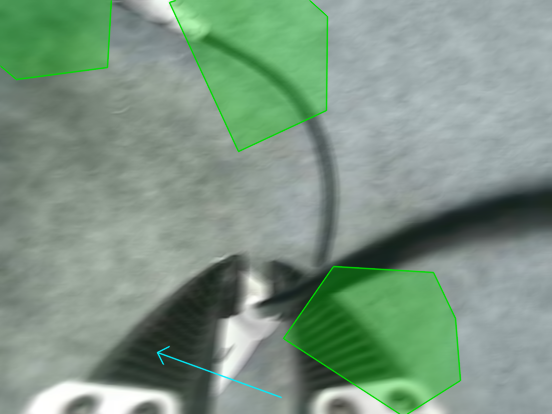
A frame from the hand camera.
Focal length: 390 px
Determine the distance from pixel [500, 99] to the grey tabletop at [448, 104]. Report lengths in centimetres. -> 3.4 centimetres
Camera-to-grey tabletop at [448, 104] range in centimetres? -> 20.5 centimetres
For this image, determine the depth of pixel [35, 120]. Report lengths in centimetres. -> 14.9 centimetres
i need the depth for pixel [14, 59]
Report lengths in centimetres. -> 14.7 centimetres
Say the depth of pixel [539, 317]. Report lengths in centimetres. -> 22.1 centimetres
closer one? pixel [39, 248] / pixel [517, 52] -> Pixel [39, 248]
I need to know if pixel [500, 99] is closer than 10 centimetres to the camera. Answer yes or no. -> No
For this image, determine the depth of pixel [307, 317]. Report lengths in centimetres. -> 10.2 centimetres
